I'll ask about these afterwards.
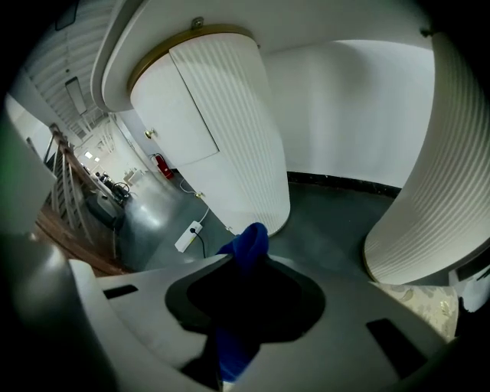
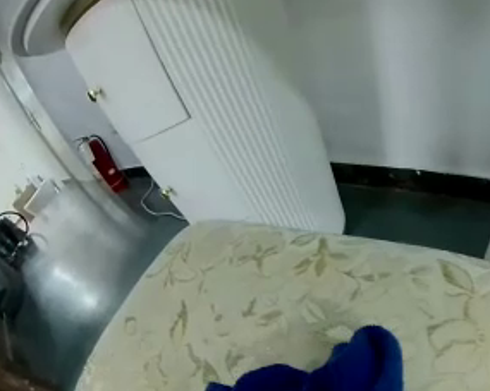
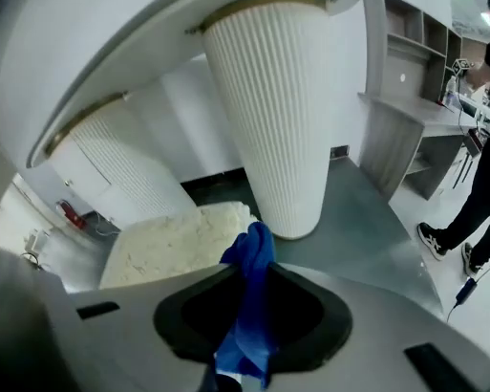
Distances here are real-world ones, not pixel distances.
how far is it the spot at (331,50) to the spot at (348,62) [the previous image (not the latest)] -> Between the spot at (331,50) and the spot at (348,62), the distance is 5.6 centimetres.
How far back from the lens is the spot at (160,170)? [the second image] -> The z-distance from the camera to the spot at (160,170) is 54.7 centimetres.
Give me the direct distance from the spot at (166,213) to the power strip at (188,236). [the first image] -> distance from the spot at (166,213) to the power strip at (188,236) is roughly 51.9 centimetres
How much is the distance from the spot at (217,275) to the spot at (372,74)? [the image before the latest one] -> The distance separating the spot at (217,275) and the spot at (372,74) is roughly 67.4 centimetres.
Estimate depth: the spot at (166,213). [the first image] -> The camera sees the spot at (166,213) at a depth of 101.6 centimetres.
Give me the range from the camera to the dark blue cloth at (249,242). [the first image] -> From the lens, the dark blue cloth at (249,242) is about 10.6 centimetres away.
